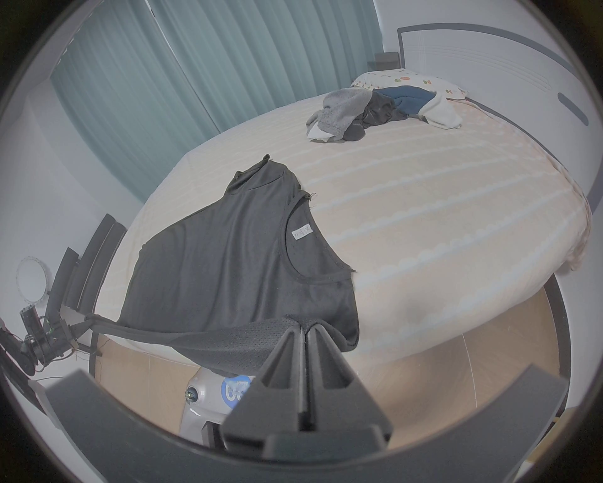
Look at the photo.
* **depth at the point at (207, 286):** 26 centimeters
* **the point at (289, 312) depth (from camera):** 20 centimeters
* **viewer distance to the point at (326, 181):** 32 centimeters
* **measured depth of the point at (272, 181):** 37 centimeters
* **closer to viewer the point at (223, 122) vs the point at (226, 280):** The point at (226, 280)
